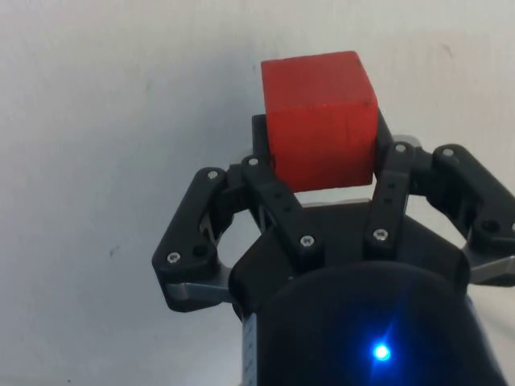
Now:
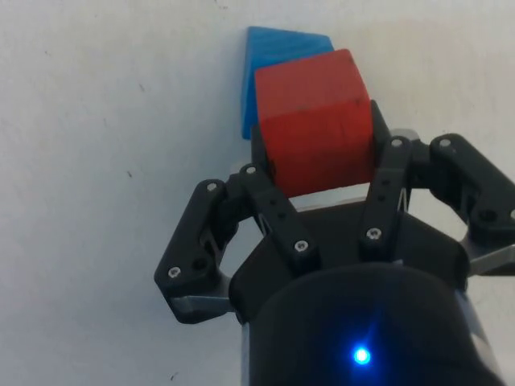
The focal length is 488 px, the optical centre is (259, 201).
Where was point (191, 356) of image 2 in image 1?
[143, 226]
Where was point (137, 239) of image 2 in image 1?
[104, 64]
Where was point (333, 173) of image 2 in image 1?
moved
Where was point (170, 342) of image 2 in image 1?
[123, 206]
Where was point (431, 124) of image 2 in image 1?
out of view
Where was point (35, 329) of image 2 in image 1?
out of view
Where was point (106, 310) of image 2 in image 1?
[58, 155]
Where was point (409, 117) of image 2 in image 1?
out of view
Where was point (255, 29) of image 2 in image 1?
out of view
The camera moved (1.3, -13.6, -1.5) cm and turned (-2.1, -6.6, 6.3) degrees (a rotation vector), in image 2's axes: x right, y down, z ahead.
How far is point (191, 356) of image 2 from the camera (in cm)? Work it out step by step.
In image 1: (143, 226)
Lens distortion: small
With the camera's turn undone = (143, 226) rotated by (2.1, 6.6, -6.3) degrees = (203, 217)
Shift in y = 217 - 356 = -139 px
Pixels from centre = 217 - 201 = 16 px
Depth = (focal length * move down - pixels from centre * move ahead) / shift = (488 * (-13.6) - 16 * (-1.5)) / (-139) = (-6636.8 - (-24)) / (-139) = -6612.8 / (-139) = 47.6 cm
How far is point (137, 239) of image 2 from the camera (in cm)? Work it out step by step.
In image 1: (104, 64)
Lens distortion: small
With the camera's turn undone = (104, 64) rotated by (2.1, 6.6, -6.3) degrees = (148, 64)
Shift in y = 64 - 239 = -175 px
Pixels from centre = 64 - 201 = -137 px
Depth = (focal length * move down - pixels from centre * move ahead) / shift = (488 * (-13.6) - (-137) * (-1.5)) / (-175) = (-6636.8 - 205.5) / (-175) = -6842.3 / (-175) = 39.1 cm
